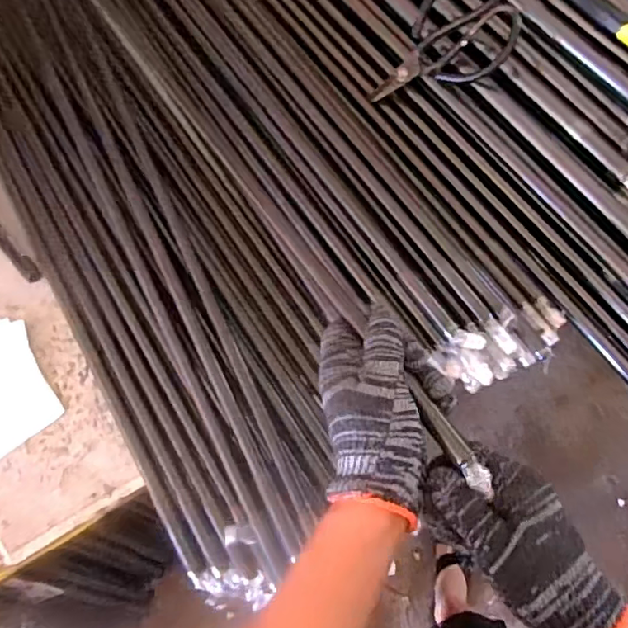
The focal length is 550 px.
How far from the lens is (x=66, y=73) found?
0.596 meters

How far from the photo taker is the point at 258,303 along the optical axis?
516mm

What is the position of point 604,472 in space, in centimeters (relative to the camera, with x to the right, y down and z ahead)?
(68.2, 36.9, 119.0)

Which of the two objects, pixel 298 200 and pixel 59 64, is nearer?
pixel 298 200

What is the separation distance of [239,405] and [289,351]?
0.067 meters

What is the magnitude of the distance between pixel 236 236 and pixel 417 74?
24.6 cm

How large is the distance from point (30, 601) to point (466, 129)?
961 mm

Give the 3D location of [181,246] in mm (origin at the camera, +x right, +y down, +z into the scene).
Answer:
(-114, -62, 522)

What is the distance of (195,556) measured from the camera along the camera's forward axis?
18.01 inches

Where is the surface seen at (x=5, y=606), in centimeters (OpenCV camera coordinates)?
(-45.6, 44.4, 91.4)

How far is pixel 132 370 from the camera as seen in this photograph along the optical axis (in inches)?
20.06

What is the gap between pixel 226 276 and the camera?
0.521 metres

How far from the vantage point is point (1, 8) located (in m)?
0.633

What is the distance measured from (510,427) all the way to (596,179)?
3.162ft

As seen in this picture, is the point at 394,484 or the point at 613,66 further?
the point at 613,66

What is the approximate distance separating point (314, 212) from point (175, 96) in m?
0.193

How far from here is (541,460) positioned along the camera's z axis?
1.277 meters

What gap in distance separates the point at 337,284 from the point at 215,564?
0.835ft

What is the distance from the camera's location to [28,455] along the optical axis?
0.501 metres

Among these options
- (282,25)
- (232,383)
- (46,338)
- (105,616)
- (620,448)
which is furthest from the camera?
(620,448)

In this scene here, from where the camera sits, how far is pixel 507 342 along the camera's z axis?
45.1cm

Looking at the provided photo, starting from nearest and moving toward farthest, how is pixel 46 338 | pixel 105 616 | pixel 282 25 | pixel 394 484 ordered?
pixel 394 484 → pixel 46 338 → pixel 282 25 → pixel 105 616
